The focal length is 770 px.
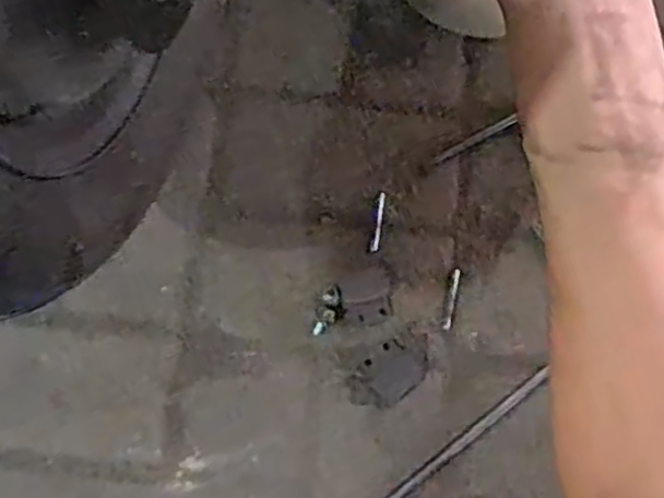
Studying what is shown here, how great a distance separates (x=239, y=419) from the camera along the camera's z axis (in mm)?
609

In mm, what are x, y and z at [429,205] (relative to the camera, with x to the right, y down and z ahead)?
(83, -37, 650)

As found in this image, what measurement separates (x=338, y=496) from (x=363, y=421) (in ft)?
0.198

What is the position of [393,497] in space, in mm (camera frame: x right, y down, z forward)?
(48, 192, 590)

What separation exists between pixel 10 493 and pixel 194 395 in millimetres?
153

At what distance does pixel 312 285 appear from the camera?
63.2cm

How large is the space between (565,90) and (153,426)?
0.443m

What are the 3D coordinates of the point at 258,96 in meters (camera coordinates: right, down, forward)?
(-0.064, -0.133, 0.673)

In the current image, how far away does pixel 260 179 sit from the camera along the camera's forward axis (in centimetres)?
65.7

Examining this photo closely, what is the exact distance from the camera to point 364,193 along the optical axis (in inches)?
25.84

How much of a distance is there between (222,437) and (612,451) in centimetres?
37.8

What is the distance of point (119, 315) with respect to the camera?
625 millimetres

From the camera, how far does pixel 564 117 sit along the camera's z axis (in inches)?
10.83

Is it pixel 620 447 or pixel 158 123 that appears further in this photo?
pixel 158 123

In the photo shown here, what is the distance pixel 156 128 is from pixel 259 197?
10.1 cm

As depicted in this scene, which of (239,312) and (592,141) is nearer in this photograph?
(592,141)

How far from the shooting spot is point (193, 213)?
0.642 metres

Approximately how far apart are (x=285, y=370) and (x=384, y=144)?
21.3cm

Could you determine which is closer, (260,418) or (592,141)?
(592,141)

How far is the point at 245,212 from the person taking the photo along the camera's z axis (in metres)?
0.648

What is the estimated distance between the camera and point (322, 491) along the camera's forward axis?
0.600 metres
